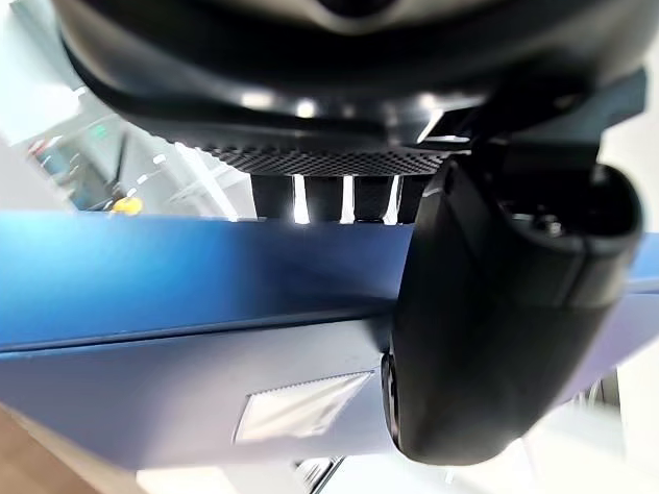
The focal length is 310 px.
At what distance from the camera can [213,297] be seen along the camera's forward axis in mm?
75

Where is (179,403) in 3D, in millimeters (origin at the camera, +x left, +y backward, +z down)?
(53, -109, 55)

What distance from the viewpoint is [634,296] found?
0.096 metres

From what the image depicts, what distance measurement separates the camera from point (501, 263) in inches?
1.71

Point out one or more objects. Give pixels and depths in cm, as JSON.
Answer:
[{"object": "folder", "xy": [151, 310], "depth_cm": 7.2}]

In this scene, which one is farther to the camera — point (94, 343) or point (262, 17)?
point (94, 343)

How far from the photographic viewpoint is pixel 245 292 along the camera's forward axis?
0.251 ft

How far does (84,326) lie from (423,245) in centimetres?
7.4

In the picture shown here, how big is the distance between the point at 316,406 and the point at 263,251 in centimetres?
8.6

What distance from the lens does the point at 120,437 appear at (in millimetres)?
110

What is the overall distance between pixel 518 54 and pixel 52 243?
108 millimetres

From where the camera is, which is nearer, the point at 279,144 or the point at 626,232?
the point at 626,232

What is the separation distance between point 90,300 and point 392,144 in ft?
0.246

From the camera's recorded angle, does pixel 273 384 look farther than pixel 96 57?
Yes

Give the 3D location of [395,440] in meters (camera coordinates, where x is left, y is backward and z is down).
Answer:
(-0.018, -0.083, 0.054)

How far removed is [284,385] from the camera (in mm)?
102

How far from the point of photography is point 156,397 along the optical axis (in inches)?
3.68

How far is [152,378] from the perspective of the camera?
83mm
